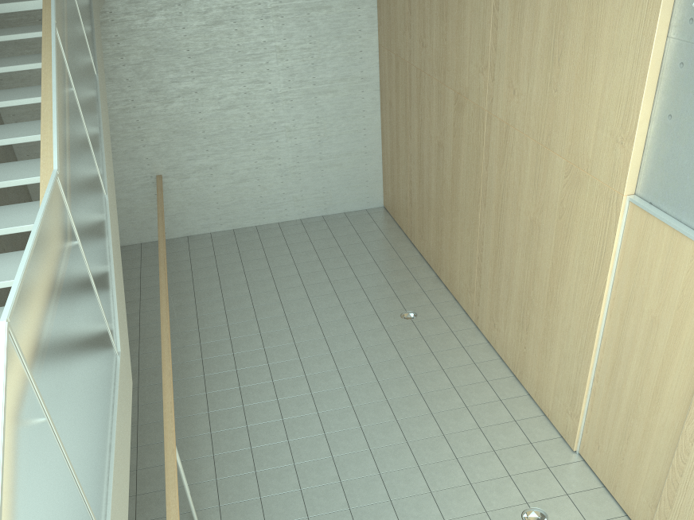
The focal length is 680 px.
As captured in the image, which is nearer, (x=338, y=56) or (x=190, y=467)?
(x=190, y=467)

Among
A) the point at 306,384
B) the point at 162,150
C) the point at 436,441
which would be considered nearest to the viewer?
the point at 436,441

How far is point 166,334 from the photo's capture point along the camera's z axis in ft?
18.8

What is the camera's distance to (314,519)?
4.74m

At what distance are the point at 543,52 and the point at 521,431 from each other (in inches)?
109

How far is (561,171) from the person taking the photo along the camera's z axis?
5195mm

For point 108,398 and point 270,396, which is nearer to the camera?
point 108,398

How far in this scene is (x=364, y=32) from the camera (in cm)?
964

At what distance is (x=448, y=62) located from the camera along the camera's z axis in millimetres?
7270

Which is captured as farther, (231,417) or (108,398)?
(231,417)

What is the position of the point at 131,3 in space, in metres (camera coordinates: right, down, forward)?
(-2.46, -2.79, 8.95)

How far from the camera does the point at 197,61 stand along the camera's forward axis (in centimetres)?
932

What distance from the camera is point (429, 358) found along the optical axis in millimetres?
6698

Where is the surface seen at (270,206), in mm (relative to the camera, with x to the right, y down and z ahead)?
(-1069, -707, 10170)

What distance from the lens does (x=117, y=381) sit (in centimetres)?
364

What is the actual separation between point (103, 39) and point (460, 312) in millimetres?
5279

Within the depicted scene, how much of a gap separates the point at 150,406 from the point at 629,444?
4.19 metres

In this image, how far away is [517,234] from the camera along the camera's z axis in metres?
6.00

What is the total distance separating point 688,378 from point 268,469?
10.3 feet

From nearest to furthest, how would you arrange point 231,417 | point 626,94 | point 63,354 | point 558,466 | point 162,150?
point 63,354, point 626,94, point 558,466, point 231,417, point 162,150

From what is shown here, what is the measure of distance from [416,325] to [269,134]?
380 cm

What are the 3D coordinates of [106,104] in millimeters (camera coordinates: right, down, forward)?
(-1973, -1210, 6174)

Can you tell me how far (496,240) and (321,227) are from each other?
154 inches
